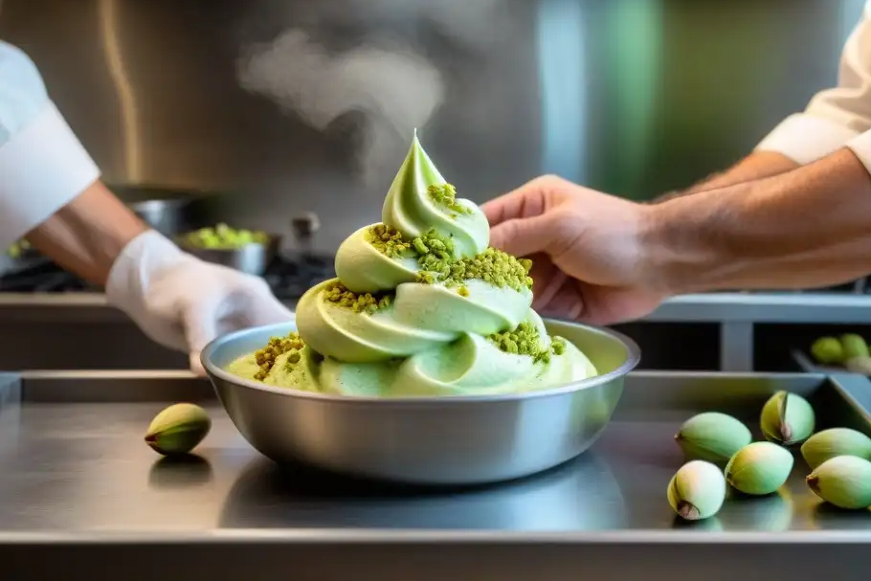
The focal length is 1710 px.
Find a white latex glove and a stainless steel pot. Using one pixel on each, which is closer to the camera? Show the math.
White latex glove: pixel (187, 296), depth: about 132.5 cm
Stainless steel pot: pixel (424, 420), depth: about 98.5 cm
Compare the depths: 98.5 < 132.5
Answer: stainless steel pot
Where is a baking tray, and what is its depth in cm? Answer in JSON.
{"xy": [836, 370], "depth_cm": 171.6}
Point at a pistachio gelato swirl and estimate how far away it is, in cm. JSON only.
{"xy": [421, 308], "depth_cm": 102.4}
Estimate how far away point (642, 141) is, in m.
2.004
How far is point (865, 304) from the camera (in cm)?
173.0
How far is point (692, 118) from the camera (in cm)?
200.1
